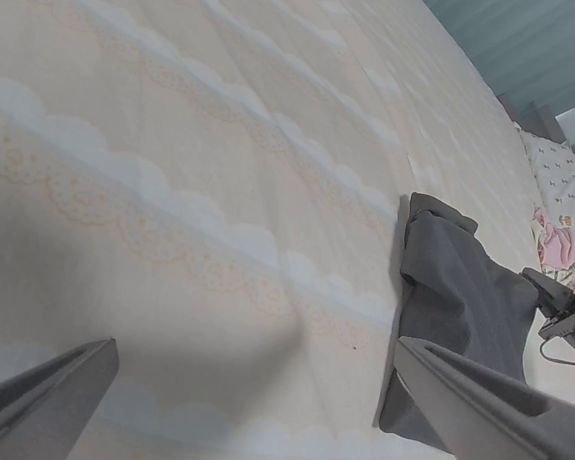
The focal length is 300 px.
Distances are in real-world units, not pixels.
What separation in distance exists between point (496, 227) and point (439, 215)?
306mm

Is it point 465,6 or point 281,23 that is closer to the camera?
point 281,23

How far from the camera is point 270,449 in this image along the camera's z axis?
0.370ft

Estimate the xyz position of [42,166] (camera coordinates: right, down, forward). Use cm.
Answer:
(-8.4, -2.0, 8.3)

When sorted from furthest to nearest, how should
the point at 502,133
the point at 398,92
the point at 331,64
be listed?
the point at 502,133, the point at 398,92, the point at 331,64

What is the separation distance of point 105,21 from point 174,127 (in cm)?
7.0

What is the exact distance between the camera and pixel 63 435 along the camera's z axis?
0.06m

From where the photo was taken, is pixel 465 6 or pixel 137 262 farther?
pixel 465 6

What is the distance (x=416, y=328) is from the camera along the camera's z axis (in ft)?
0.59

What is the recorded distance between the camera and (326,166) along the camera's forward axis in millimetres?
186

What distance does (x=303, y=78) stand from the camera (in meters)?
0.20

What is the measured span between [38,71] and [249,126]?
104 millimetres

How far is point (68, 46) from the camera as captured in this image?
0.10 m

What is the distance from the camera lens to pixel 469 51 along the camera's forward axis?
139.5cm

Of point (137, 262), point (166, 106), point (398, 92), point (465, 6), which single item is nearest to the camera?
point (137, 262)

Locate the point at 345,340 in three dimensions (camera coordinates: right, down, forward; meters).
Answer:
(0.031, 0.058, 0.156)

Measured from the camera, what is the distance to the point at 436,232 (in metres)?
0.20

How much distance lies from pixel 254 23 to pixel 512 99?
2181 millimetres

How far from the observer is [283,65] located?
19.2cm

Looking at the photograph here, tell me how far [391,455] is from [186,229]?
0.579ft

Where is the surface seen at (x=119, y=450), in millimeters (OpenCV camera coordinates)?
(-52, 74, 78)

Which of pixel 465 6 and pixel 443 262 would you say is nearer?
pixel 443 262

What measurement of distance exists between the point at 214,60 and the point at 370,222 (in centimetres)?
14.1
